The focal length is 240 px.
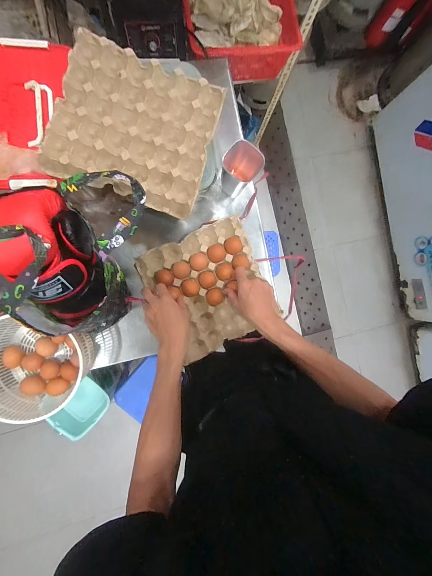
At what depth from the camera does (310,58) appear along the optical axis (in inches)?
62.60

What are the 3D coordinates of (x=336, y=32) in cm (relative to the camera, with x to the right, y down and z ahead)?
(72.6, -154.1, 146.2)

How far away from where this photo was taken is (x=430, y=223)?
1302 millimetres

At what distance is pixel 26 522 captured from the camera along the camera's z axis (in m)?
1.45

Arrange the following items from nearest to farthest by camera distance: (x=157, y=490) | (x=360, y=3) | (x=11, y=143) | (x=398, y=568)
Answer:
(x=398, y=568) < (x=157, y=490) < (x=11, y=143) < (x=360, y=3)

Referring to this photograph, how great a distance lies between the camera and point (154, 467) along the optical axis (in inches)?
15.31

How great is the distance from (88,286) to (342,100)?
198.3cm

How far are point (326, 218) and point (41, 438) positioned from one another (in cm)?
223.7

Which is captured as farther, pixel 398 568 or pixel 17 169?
pixel 17 169

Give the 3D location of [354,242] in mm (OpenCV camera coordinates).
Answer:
(880, -291, 1540)

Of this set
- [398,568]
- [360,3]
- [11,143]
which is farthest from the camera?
[360,3]

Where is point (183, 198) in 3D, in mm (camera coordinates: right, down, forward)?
(-70, -196, 530)

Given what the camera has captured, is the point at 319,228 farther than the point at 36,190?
Yes

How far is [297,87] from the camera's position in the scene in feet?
5.25

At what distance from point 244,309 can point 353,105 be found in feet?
5.99

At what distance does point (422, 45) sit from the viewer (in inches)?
53.11

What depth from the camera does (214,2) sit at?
79.8 cm

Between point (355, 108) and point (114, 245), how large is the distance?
6.354 ft

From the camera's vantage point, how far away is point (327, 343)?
5.071 feet

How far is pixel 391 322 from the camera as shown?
1.51m

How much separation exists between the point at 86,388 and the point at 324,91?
7.257 ft

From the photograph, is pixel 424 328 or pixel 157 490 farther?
pixel 424 328

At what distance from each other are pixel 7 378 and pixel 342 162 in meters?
1.96
